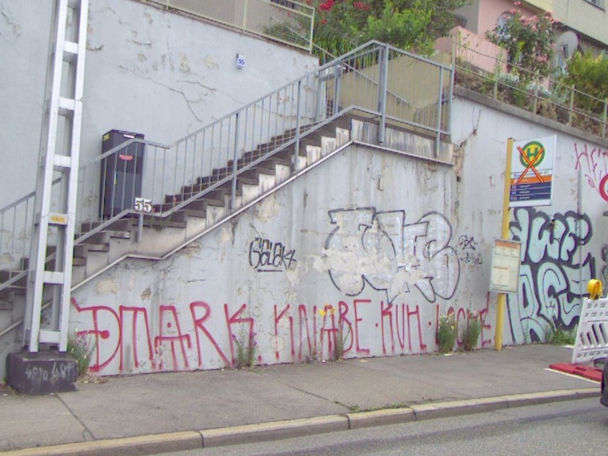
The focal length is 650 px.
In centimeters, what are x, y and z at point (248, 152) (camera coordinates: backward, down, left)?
(-994, -109, 85)

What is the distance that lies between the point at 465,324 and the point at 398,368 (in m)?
2.83

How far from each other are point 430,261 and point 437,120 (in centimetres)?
239

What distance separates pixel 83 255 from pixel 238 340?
7.84ft

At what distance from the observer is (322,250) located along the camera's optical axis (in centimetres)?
977

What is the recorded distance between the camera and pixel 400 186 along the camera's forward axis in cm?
1102

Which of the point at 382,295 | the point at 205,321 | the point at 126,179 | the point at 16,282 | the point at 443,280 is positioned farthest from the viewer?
the point at 443,280

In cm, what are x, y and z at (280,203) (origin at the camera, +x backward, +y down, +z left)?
(-943, -33, 35)

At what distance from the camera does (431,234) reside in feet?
37.2

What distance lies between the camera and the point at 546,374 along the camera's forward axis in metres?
9.33

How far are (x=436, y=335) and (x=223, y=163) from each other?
174 inches

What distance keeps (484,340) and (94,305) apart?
7.27 m

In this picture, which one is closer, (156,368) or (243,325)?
(156,368)

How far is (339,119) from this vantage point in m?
10.2

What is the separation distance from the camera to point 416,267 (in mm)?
11056

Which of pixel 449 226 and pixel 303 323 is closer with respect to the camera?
pixel 303 323

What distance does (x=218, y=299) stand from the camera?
857 centimetres

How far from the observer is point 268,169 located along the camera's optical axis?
9330 millimetres

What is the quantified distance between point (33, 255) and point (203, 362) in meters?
2.75

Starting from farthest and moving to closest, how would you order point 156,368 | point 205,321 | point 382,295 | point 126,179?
point 382,295
point 126,179
point 205,321
point 156,368

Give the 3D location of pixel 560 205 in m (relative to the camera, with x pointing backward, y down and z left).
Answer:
(-14.10, -0.39, -5.00)

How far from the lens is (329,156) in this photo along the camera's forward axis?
10114mm

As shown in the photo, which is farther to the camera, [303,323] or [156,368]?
[303,323]
